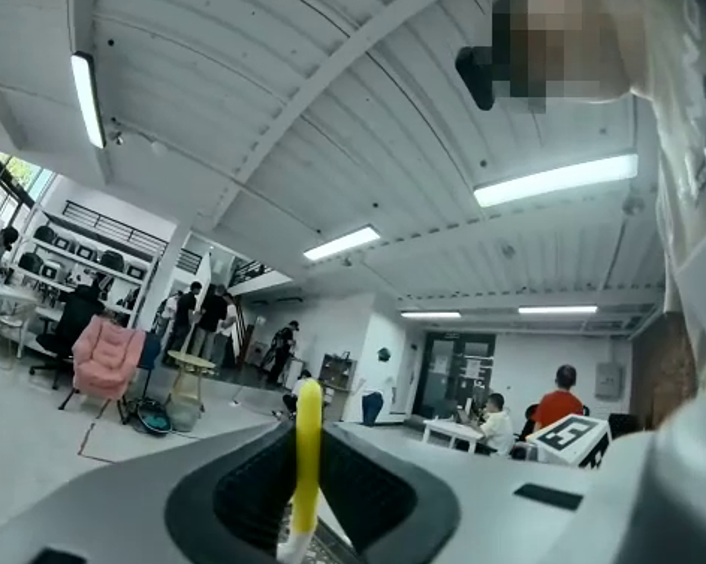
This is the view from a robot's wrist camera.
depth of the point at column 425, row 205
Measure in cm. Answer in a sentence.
I'd estimate 238 cm.
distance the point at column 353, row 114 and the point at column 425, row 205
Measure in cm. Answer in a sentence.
It's about 117 cm.
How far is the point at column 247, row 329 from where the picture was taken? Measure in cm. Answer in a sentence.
The point at column 247, row 329 sits about 567 cm away.
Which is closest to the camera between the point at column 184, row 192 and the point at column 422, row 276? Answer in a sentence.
That would be the point at column 184, row 192.
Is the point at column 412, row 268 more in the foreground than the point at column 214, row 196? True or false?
False.
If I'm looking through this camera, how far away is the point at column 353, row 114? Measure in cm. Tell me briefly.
159 cm from the camera.
